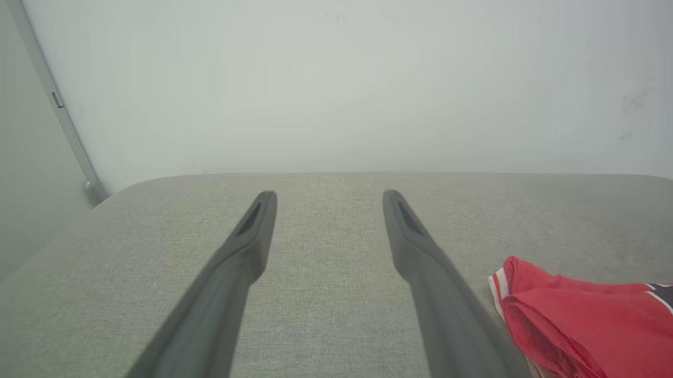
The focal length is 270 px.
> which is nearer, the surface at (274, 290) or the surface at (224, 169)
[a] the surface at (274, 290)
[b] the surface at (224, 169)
[a]
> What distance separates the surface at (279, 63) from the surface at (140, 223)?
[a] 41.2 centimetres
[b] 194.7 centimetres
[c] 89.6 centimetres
[a]
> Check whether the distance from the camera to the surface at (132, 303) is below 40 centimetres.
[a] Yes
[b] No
[a]
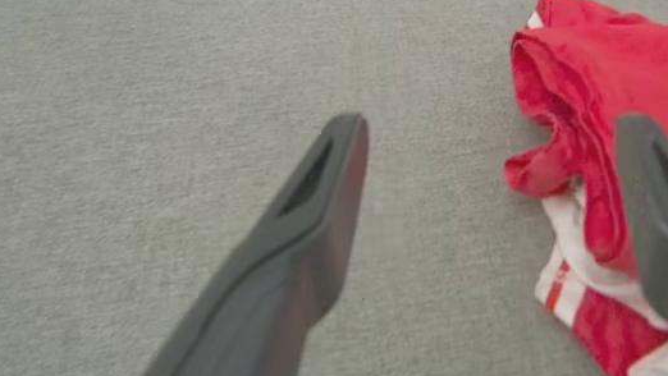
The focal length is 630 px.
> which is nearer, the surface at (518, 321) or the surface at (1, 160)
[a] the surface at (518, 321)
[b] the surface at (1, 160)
[a]
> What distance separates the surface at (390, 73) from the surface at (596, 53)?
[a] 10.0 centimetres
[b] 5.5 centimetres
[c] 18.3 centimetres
[a]
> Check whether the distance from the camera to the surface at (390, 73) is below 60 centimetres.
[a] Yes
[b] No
[a]
